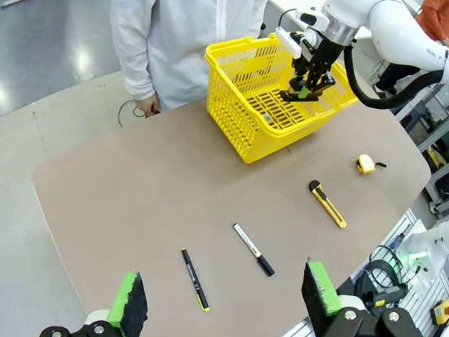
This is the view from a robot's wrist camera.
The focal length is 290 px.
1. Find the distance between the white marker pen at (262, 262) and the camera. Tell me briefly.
Roughly 600 millimeters from the viewpoint.
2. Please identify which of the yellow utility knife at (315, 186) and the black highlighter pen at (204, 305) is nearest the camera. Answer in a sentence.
The black highlighter pen is closer to the camera.
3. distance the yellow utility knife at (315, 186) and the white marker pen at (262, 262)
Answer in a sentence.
I'd say 250 millimeters.
